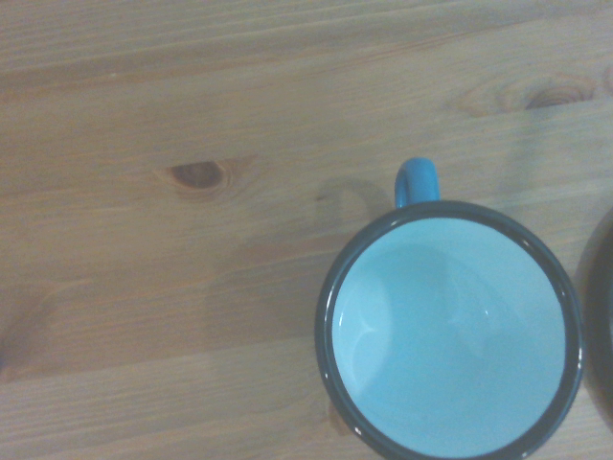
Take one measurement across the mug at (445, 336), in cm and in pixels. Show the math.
Real size ≈ 9.0 cm
Edge pixels: (336, 258), (563, 420)
Size in the image = √((563 − 336)² + (420 − 258)²) = 279 px
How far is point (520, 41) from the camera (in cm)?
29.9
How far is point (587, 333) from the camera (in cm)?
27.3
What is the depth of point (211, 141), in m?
0.29
